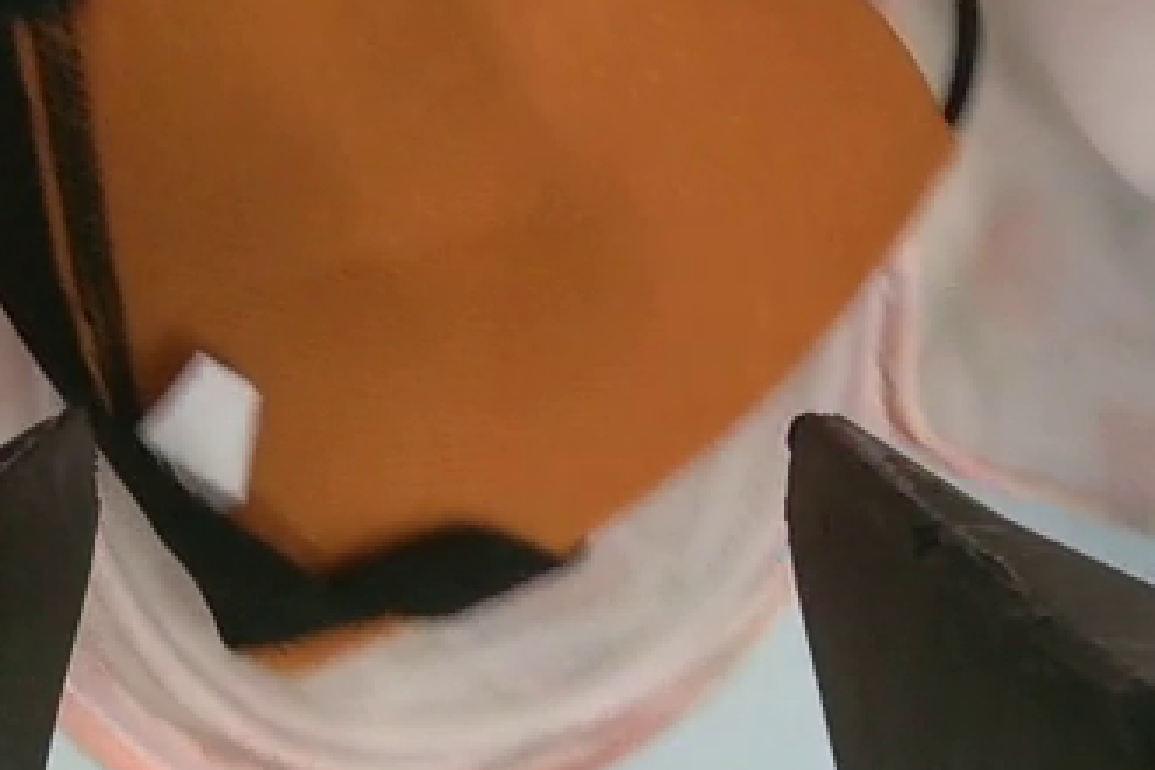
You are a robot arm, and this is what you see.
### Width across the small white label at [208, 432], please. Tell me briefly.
The small white label at [208, 432] has a width of 1.6 cm.

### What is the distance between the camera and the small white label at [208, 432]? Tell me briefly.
Looking through the camera, the small white label at [208, 432] is about 19.2 cm away.

